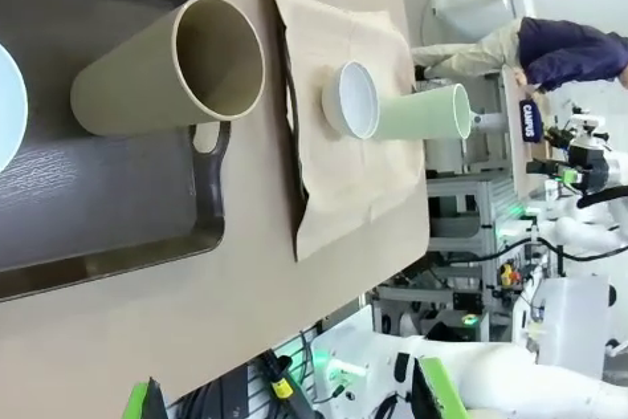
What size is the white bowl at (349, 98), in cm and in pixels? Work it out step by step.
Actual span ≈ 11.2 cm
Edges: (351, 62), (351, 135)
Span in pixels = 135 - 62 = 73 px
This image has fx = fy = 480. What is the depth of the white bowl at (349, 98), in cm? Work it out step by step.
Distance from the camera = focal length × actual span / span in pixels = 480 × 11.2 / 73 = 73.6 cm
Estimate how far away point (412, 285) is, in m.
2.572
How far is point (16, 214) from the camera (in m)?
0.369
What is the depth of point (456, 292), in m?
2.426
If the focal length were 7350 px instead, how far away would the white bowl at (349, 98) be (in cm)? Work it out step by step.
Distance from the camera = focal length × actual span / span in pixels = 7350 × 11.2 / 73 = 1127.7 cm
